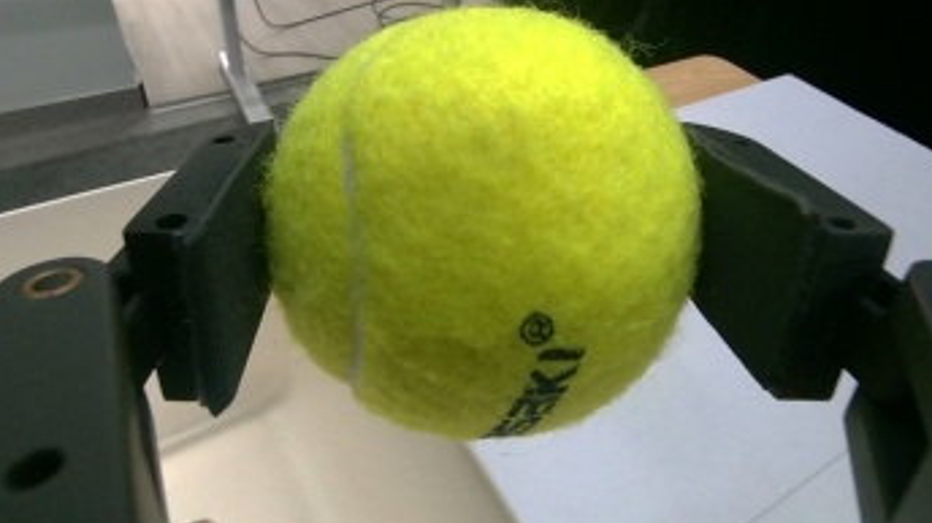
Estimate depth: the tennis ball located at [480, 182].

I'd say 7.6 cm.

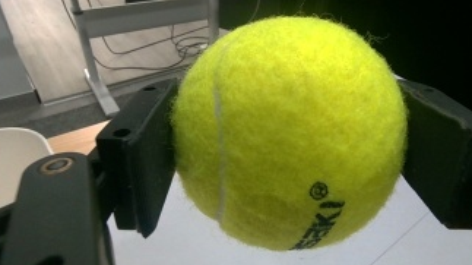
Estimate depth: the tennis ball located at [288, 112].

I'd say 7.6 cm.

